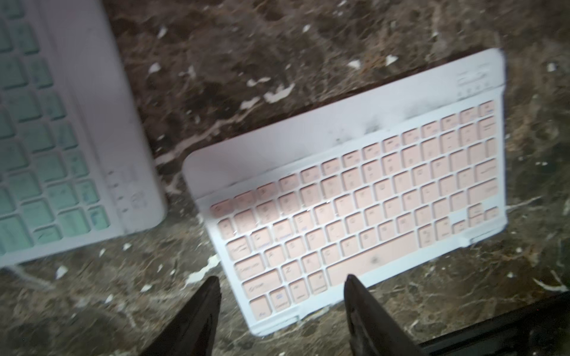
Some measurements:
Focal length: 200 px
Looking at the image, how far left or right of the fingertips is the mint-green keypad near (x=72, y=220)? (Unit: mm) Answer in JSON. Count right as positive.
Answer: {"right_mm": -134}
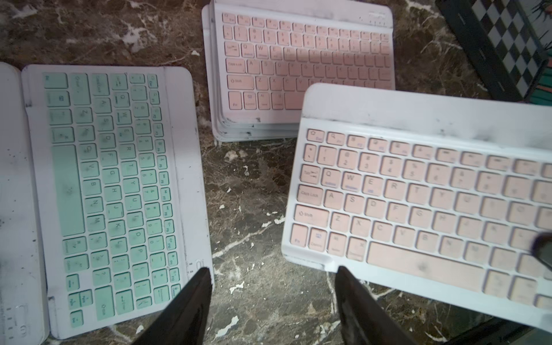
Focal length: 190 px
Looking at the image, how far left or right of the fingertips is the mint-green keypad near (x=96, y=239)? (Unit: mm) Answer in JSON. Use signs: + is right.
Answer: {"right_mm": -175}
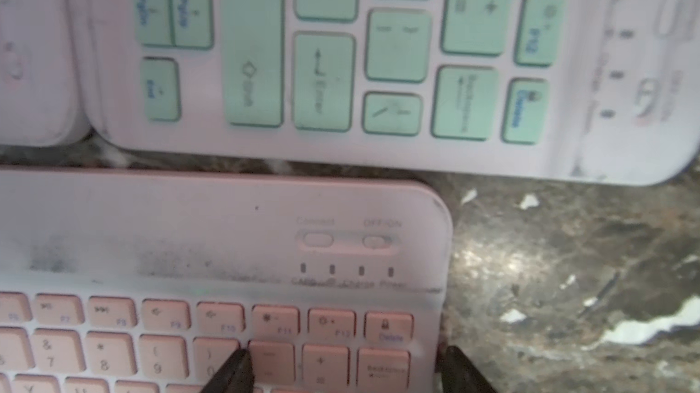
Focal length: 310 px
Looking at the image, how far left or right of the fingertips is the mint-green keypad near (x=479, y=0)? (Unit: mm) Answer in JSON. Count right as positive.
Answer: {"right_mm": 29}
